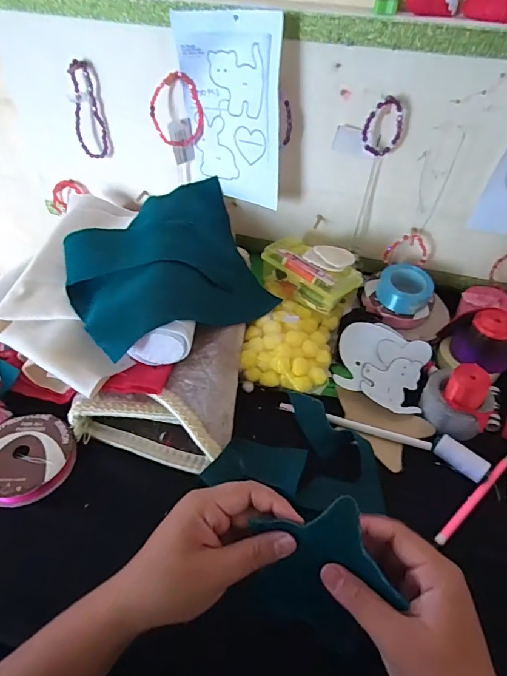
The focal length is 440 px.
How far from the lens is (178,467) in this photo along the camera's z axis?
1.472ft

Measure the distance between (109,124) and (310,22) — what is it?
1.014 feet

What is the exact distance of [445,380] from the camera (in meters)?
0.488

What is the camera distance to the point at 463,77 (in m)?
0.474

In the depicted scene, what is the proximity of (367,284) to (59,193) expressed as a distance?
512 millimetres

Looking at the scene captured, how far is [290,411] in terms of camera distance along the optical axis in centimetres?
50.1

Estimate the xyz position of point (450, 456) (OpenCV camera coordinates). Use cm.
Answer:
(20.6, 12.3, 45.5)

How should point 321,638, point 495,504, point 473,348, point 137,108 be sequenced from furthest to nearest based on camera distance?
point 137,108
point 473,348
point 495,504
point 321,638

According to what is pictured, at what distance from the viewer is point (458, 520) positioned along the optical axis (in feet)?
1.355

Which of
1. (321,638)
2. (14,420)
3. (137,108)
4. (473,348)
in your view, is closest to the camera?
(321,638)

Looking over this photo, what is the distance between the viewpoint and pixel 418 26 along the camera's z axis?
18.14 inches

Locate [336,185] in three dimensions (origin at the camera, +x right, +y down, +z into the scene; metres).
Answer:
(0.112, -0.207, 0.591)

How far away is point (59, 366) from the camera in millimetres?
481

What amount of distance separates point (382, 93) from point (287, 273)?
0.236 metres

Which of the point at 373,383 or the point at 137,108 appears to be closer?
the point at 373,383

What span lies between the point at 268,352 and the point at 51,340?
0.251m

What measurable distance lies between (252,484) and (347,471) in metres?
0.151

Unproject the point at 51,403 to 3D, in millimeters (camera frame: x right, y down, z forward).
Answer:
(-237, 76, 512)

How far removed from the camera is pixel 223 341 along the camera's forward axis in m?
0.524

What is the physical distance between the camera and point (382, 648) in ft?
0.934

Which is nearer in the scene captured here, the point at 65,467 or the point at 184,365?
the point at 65,467

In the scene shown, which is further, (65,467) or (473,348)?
(473,348)

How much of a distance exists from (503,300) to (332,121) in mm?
332
